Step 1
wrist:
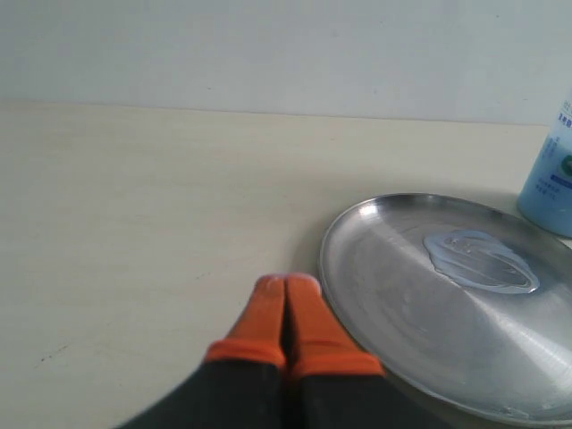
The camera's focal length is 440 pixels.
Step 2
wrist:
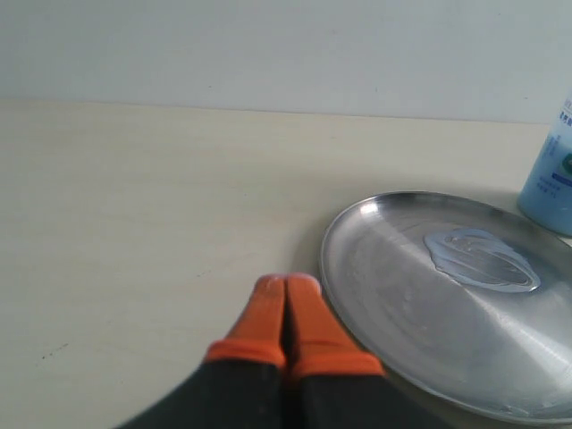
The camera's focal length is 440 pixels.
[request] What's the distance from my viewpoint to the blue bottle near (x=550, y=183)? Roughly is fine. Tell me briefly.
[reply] About 462mm.
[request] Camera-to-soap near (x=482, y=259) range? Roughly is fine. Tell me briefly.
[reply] 425mm from the camera.
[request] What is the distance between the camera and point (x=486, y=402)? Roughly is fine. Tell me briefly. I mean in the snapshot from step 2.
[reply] The camera is 299mm from point (x=486, y=402).
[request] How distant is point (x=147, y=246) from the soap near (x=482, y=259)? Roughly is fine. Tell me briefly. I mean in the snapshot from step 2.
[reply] I get 314mm.
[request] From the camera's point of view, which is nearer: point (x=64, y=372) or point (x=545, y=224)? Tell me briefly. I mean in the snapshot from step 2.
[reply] Point (x=64, y=372) is closest.
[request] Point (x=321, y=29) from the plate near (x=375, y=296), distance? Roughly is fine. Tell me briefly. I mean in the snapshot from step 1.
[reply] ~395mm
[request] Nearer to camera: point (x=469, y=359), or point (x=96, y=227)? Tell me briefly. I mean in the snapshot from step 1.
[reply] Point (x=469, y=359) is closest.
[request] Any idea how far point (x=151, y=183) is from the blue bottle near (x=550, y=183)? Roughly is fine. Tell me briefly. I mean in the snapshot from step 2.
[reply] 422mm or so.
